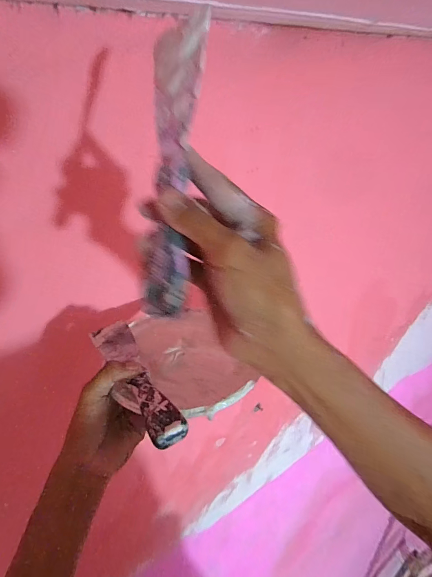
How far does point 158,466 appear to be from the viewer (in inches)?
27.23

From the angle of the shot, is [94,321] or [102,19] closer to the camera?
[102,19]

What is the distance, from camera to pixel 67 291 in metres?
0.410

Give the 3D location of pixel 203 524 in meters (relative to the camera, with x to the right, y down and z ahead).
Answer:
(-0.038, 0.587, 0.867)

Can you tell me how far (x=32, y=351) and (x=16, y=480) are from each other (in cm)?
17.5

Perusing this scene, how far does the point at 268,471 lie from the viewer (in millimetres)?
993

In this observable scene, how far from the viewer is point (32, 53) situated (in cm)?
28.3

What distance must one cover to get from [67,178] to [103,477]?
0.320 metres

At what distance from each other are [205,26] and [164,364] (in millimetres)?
308

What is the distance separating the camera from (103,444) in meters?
0.305

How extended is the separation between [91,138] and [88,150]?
0.015 meters

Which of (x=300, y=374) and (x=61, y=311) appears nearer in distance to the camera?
(x=300, y=374)

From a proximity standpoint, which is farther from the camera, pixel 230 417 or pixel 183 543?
pixel 183 543

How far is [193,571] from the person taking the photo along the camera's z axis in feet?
3.442

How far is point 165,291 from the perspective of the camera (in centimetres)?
18.1

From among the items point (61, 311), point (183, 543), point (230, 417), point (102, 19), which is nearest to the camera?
point (102, 19)

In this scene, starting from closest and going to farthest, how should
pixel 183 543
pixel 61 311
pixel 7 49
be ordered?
pixel 7 49
pixel 61 311
pixel 183 543

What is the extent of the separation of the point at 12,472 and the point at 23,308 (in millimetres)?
226

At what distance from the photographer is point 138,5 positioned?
31.4cm

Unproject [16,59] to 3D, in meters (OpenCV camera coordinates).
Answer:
(-0.206, -0.236, 0.278)

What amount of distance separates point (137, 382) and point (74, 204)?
22.8 centimetres

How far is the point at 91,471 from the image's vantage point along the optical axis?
0.302 m

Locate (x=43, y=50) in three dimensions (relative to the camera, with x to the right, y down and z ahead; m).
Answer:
(-0.182, -0.251, 0.286)
